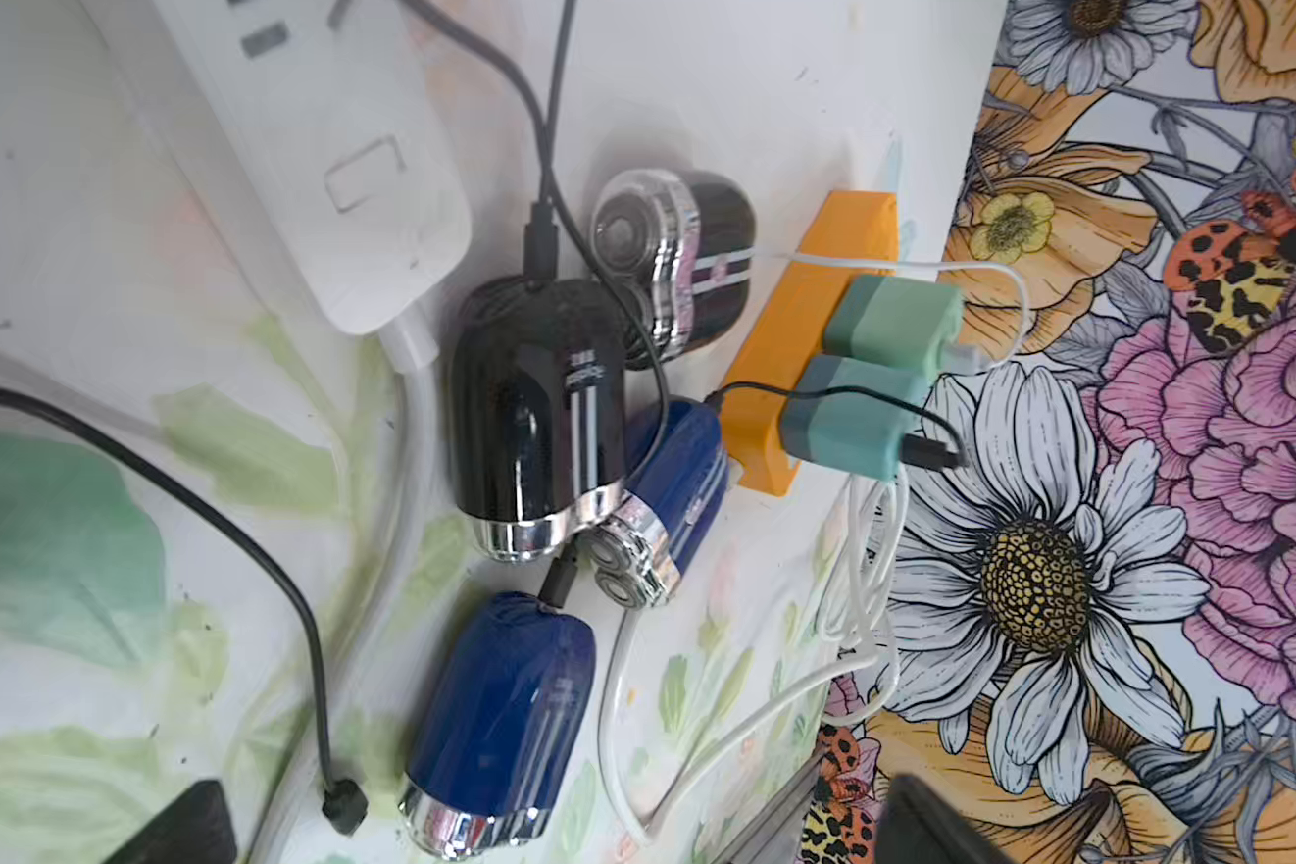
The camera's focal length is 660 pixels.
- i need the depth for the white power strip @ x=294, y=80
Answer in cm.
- about 10.8 cm
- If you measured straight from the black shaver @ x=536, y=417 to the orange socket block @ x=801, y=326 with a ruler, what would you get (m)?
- about 0.184 m
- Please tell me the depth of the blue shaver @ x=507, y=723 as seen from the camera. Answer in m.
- about 0.190 m
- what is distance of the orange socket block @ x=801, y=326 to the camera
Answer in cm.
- about 30.4 cm
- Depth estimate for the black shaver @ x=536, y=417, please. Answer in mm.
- about 170 mm
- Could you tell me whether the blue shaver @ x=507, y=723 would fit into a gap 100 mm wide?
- yes
